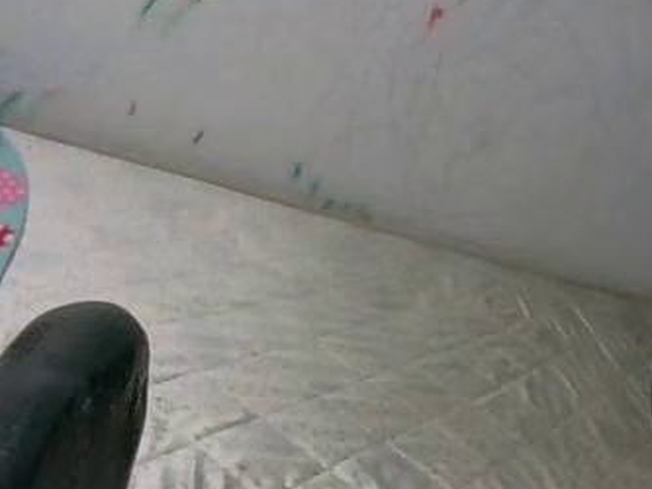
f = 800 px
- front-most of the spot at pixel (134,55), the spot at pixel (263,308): The spot at pixel (263,308)
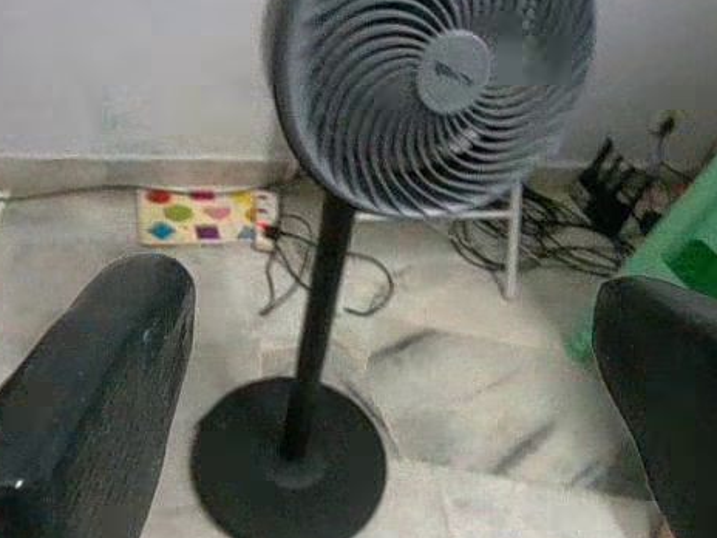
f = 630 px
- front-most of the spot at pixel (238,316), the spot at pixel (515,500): The spot at pixel (515,500)
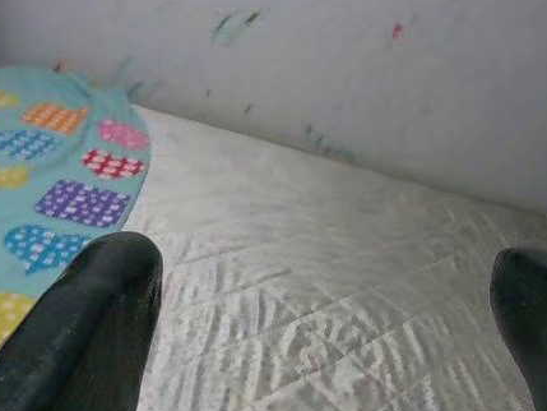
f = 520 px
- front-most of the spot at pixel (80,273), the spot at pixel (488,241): The spot at pixel (80,273)
